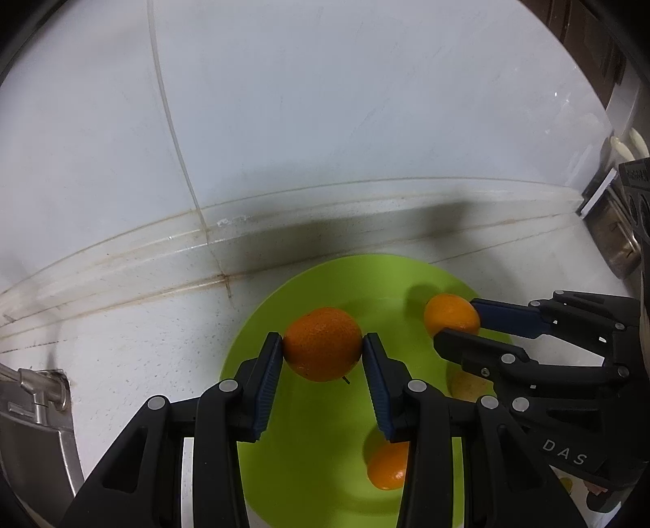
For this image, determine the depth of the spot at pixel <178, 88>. 7.7 centimetres.
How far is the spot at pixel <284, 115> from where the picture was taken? 11.1 centimetres.
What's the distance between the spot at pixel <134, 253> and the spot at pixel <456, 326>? 21.4 centimetres.
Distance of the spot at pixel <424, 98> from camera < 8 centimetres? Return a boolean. False
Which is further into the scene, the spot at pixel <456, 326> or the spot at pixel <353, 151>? The spot at pixel <353, 151>.
